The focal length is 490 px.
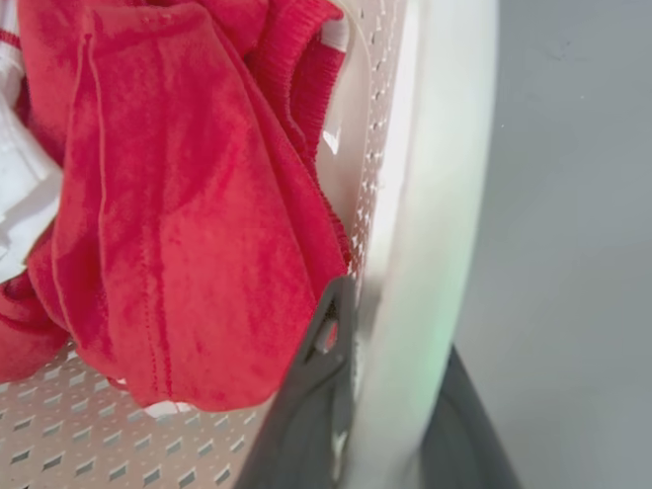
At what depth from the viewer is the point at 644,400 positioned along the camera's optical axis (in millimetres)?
333

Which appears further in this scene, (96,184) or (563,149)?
(563,149)

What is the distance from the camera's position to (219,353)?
0.618 ft

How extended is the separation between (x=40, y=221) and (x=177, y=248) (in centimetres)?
5.4

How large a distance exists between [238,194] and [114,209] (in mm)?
43

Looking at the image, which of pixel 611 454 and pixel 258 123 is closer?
pixel 258 123

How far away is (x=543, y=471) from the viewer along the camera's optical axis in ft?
1.186

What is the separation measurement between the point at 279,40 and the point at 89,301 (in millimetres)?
141

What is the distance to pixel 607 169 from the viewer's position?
1.065 feet

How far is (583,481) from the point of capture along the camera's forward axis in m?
0.354

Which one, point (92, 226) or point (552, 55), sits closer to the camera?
point (92, 226)

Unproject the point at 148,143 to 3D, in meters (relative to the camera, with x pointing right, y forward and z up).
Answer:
(-0.062, 0.179, 0.036)

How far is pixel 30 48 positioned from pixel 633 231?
35.6 centimetres

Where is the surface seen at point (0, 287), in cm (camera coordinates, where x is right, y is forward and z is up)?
(-13.1, 20.6, -1.8)

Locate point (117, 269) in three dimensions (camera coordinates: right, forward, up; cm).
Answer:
(-7.6, 18.5, -0.9)

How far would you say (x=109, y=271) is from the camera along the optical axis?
18.4 cm

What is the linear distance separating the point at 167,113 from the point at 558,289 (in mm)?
290

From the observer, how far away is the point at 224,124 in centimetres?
18.9

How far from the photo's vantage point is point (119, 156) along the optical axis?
17.5 centimetres

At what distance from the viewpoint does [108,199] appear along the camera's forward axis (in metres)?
0.176

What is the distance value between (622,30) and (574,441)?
29.8 cm
